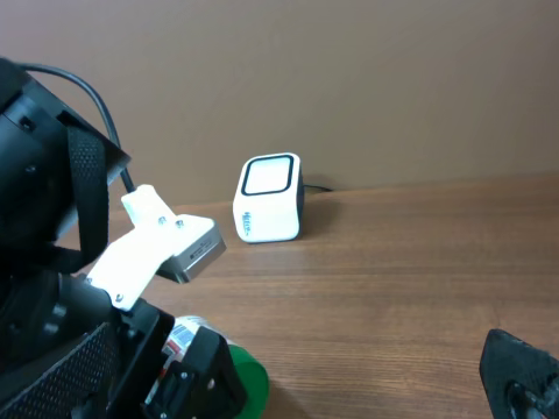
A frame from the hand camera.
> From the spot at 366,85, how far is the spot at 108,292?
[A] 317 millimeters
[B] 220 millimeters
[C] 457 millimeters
C
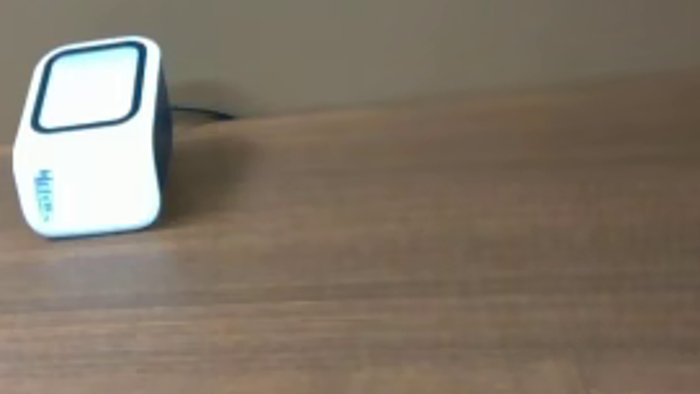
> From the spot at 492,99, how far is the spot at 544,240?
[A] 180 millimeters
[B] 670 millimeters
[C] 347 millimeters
A
